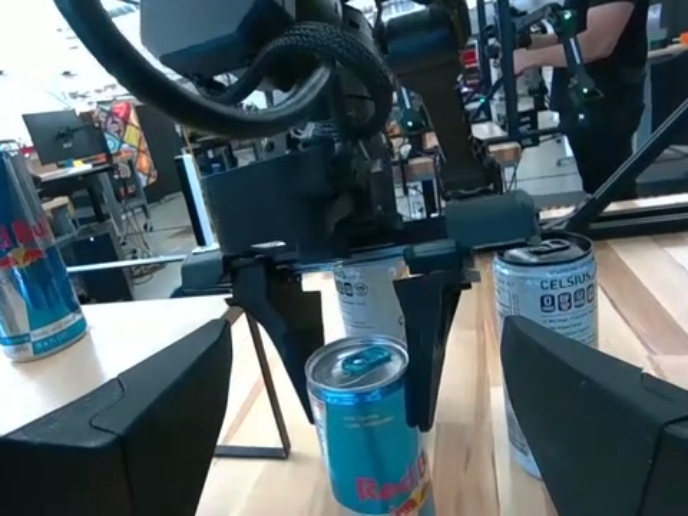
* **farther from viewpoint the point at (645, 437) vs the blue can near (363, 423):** The blue can near (363, 423).
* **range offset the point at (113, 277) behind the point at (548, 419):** 3362 millimeters.
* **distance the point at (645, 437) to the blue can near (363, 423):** 151 millimeters.
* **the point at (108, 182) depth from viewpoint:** 3947 millimeters.
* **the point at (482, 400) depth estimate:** 404 millimeters.
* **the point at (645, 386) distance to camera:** 72 millimeters.
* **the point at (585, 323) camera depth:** 272 millimeters.
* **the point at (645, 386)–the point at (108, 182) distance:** 4460 millimeters.
